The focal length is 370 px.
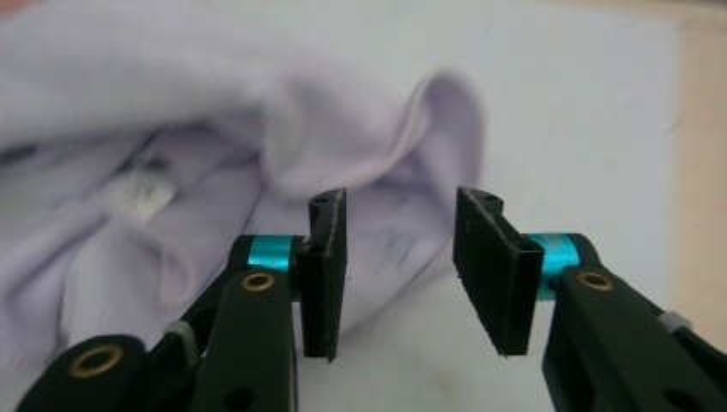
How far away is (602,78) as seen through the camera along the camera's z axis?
23.7 centimetres

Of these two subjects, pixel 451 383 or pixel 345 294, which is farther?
pixel 345 294

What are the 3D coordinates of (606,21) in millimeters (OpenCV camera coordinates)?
(180, -136, 274)

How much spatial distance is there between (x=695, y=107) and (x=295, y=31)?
0.913ft

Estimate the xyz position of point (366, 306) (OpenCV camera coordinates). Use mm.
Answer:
(1, 43, 160)

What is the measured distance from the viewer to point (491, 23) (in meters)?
0.283

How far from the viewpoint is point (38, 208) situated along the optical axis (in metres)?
0.164

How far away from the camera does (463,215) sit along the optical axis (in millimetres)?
96

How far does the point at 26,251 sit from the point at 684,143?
1.092 ft

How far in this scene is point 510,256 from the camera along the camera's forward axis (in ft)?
0.240

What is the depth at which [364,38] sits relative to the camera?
28.2 centimetres

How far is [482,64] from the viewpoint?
9.96 inches

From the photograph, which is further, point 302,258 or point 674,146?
point 674,146

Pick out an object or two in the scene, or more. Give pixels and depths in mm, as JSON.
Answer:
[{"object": "white label", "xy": [148, 189], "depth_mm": 167}]

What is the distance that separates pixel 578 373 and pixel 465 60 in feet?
0.766

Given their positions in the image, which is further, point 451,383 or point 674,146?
point 674,146

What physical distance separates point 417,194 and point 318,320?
4.68 inches

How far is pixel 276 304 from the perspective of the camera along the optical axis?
6.3 centimetres
